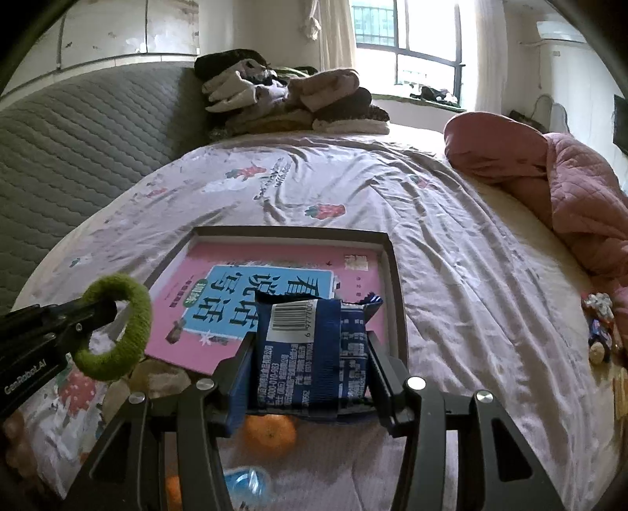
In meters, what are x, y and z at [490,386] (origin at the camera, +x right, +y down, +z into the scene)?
(0.175, 0.108, 0.168)

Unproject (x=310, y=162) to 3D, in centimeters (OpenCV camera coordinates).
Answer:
(-0.4, -30.6, 60.8)

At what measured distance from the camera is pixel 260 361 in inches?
3.80

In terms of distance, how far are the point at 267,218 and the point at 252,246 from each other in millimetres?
86

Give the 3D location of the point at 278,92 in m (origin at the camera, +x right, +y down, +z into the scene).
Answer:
(-0.184, -1.014, 1.054)

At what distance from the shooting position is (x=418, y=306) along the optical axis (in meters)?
0.255

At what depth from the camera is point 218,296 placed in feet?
0.908

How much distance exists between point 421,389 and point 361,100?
1.248m

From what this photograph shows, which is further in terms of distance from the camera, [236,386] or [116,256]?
[116,256]

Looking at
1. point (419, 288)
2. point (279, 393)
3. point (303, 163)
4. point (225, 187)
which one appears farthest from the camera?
point (303, 163)

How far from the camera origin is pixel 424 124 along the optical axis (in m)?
2.125

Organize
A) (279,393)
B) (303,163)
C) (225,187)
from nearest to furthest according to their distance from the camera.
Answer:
1. (279,393)
2. (225,187)
3. (303,163)

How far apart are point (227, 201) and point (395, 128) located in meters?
1.208

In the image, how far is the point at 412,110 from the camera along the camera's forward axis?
205.4 centimetres

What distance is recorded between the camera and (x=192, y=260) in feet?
1.099

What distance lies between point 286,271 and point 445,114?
290.8cm

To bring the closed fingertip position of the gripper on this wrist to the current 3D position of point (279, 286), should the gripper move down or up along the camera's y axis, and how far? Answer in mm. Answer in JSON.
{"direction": "up", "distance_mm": 23}

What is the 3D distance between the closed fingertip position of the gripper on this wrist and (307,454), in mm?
104

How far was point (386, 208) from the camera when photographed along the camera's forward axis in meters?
0.426

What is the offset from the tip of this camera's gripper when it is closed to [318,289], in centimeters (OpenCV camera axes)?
(0.7, -2.0, 15.3)

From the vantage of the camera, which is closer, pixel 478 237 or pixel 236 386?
pixel 236 386

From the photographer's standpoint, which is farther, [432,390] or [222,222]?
[222,222]

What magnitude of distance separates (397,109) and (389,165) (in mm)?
2280

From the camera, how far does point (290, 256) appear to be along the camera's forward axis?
33.1 cm

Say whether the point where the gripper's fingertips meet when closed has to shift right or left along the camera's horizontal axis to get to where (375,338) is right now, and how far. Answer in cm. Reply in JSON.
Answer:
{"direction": "right", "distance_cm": 2.8}

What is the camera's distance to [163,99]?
0.757m

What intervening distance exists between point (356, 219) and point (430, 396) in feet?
1.193
